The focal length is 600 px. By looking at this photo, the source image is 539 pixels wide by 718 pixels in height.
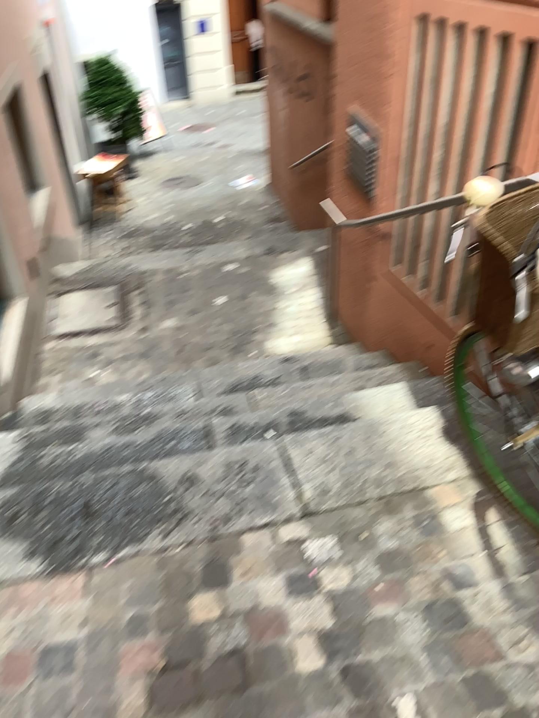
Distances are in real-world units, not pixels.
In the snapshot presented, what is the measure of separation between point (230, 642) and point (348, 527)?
0.51 m

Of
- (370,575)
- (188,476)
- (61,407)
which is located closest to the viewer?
(370,575)

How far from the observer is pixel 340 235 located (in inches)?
140

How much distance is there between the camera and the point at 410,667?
1453mm

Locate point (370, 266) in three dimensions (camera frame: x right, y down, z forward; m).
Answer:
(0.60, -0.49, 3.48)

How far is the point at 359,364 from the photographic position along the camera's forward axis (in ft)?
10.9

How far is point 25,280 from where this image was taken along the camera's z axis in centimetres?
398

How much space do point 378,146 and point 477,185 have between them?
118 centimetres

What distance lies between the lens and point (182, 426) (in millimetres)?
2588

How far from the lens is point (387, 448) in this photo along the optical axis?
2152 mm

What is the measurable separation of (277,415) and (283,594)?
1013mm

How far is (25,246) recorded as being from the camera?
4.26m

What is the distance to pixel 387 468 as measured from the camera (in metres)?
2.07

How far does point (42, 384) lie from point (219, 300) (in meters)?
1.52

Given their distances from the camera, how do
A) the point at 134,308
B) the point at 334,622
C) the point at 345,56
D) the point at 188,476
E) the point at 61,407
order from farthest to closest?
the point at 134,308
the point at 345,56
the point at 61,407
the point at 188,476
the point at 334,622

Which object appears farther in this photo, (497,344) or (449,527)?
(449,527)

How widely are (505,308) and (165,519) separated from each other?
48.6 inches

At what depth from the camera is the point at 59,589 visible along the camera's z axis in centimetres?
172

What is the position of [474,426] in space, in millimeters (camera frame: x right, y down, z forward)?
(784, 286, 2271)

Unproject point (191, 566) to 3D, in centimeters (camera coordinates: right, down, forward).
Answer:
(-23, 64, 176)

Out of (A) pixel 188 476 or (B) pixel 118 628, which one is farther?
(A) pixel 188 476

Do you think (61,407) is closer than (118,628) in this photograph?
No

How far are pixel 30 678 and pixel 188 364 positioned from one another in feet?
8.26
